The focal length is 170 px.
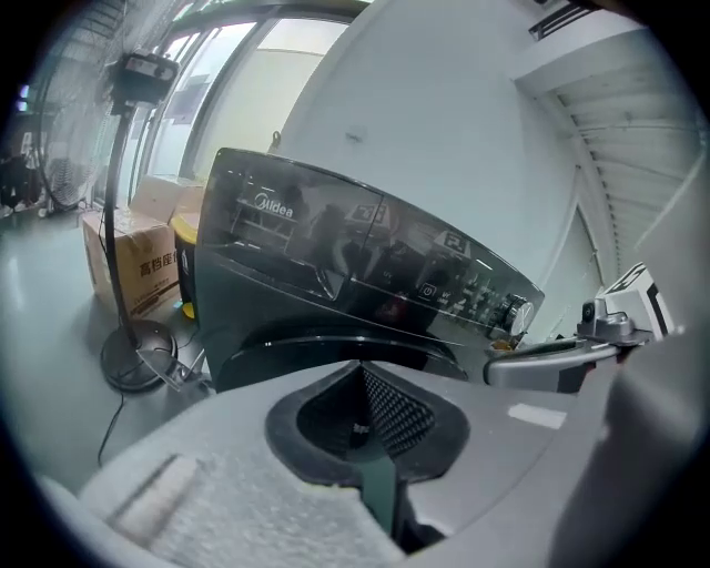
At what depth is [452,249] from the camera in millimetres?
169

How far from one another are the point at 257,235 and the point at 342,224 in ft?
0.302

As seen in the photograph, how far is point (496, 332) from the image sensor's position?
223 mm

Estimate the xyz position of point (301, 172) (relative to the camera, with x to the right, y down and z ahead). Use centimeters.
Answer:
(-5.3, -10.6, 14.2)

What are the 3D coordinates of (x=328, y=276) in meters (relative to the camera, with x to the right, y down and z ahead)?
(-0.029, -0.004, 0.178)

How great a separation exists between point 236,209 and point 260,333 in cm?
16.3

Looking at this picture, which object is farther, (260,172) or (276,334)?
(276,334)

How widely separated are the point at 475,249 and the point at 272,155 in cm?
24.4

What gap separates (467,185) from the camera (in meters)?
0.691

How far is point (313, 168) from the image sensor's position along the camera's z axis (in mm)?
141

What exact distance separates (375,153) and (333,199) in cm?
81.9

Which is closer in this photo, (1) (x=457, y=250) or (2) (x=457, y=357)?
(1) (x=457, y=250)

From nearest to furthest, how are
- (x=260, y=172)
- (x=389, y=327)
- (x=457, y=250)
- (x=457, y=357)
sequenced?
(x=260, y=172)
(x=457, y=250)
(x=389, y=327)
(x=457, y=357)

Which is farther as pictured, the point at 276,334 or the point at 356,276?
the point at 276,334

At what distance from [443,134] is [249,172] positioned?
1017 mm

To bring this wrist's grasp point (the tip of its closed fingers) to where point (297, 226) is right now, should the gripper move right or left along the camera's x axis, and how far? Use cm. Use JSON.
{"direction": "left", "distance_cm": 6.6}

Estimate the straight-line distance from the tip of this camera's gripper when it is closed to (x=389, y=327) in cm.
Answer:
10.0

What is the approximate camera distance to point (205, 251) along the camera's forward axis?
168mm

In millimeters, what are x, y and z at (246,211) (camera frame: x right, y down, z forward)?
(-116, -74, 153)

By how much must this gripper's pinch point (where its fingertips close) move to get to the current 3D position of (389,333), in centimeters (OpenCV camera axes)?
(3.6, 1.4, 9.6)

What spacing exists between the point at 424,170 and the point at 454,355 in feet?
2.776

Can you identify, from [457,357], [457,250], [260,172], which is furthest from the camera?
[457,357]

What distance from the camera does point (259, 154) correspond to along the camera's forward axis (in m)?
0.135

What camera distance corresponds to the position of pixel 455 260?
0.567 ft

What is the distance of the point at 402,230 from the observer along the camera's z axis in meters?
0.161

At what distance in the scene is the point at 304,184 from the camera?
0.146 metres

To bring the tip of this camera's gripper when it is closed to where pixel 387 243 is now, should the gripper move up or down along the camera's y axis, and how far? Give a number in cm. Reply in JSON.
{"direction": "up", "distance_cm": 9.1}
